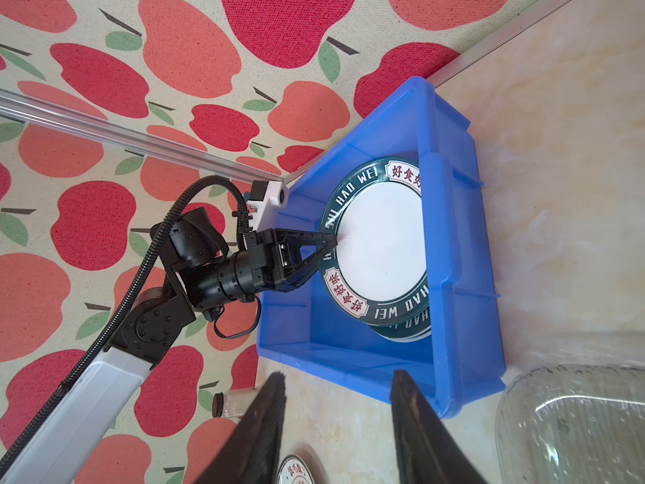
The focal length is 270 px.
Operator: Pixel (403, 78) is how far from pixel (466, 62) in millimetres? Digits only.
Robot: 93
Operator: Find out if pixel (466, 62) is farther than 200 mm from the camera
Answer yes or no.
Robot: Yes.
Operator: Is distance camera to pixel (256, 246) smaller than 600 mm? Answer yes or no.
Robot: Yes.
